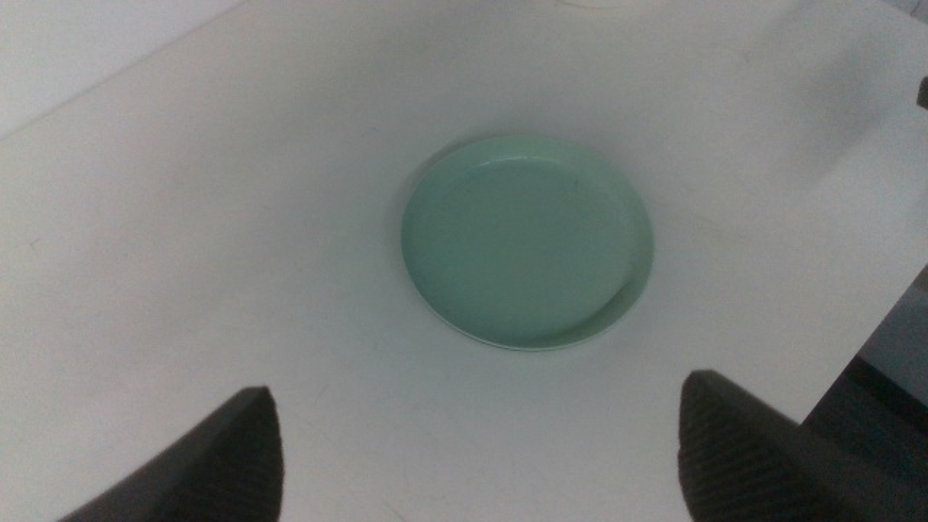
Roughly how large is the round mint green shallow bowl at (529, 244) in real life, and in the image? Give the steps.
Actual size ≈ 18.6 cm
Edges: (402, 243), (651, 243)
Size in pixels = 651 - 402 = 249 px
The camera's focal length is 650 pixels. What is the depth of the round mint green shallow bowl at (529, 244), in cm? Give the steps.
Depth = focal length · actual size / size in pixels = 650 · 18.6 / 249 = 48.6 cm
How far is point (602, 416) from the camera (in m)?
0.430
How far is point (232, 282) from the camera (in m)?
0.494
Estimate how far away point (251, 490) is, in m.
0.101
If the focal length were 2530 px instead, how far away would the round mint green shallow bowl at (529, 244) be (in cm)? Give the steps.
Depth = focal length · actual size / size in pixels = 2530 · 18.6 / 249 = 189.0 cm
